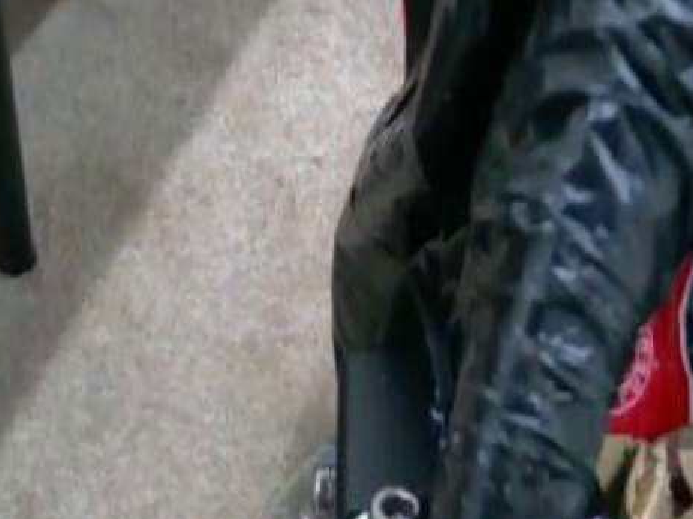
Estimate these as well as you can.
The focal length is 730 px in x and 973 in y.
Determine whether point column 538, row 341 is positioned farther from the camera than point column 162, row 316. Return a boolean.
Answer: False
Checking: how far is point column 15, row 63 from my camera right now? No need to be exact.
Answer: It's roughly 63 centimetres from the lens.
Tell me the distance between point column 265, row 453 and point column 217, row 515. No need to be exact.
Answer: Somewhere around 5 centimetres.
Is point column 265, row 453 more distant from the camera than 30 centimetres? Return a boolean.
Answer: True
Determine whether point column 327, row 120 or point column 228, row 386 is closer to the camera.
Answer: Point column 228, row 386 is in front.
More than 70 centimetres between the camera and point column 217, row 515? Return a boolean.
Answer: False
